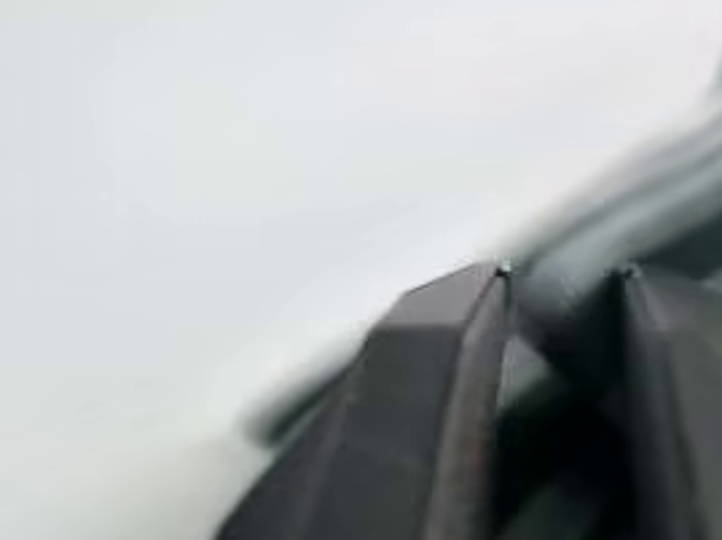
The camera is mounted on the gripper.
Operator: Tell me the distance from the viewpoint to pixel (717, 192). Give it in cm. Reply in plain English.
Robot: 12 centimetres or so.
Operator: Measured from the camera, is pixel (428, 256) farther than pixel (707, 364)? (yes/no)
Robot: Yes
Operator: Which is closer: pixel (680, 471), pixel (218, 409)? Reply in plain English.
Robot: Pixel (680, 471) is closer.
Operator: what depth is pixel (554, 509) at
Give it in cm. Reply in plain English.
Robot: Looks like 9 centimetres.
Operator: camera to pixel (226, 533) distance pls
Give it in cm. Reply in plain English.
Robot: Maybe 7 centimetres.
